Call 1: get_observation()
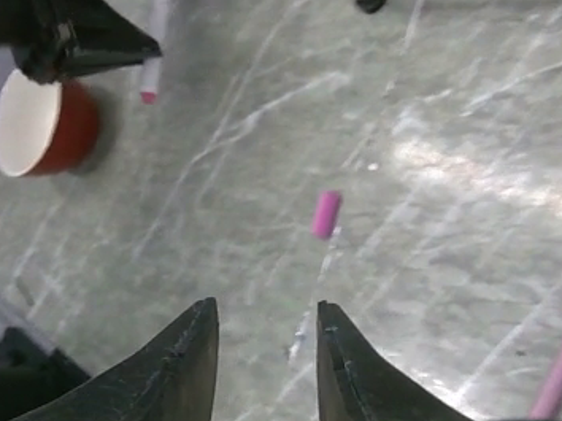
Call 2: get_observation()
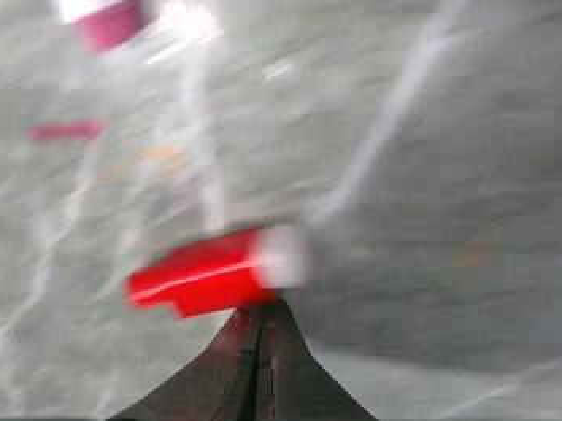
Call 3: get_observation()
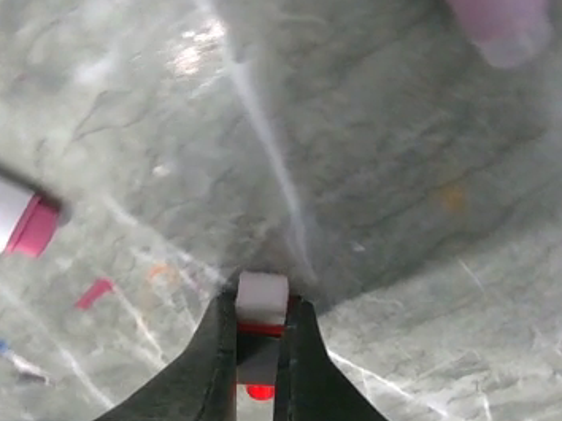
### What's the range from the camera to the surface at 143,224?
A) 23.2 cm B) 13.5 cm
B)

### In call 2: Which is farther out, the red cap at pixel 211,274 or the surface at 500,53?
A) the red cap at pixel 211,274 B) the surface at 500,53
A)

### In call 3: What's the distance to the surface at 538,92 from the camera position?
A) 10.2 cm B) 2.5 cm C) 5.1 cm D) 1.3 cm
A)

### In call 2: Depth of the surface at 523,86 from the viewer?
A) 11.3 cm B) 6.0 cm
A)

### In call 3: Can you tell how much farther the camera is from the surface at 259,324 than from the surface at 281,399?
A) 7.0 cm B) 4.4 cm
B)

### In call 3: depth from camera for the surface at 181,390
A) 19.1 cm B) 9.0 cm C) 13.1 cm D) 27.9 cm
B)

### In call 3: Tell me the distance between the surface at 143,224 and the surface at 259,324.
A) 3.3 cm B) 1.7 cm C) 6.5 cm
A)

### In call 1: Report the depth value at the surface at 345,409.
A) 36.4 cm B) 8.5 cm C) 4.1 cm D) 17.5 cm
B)

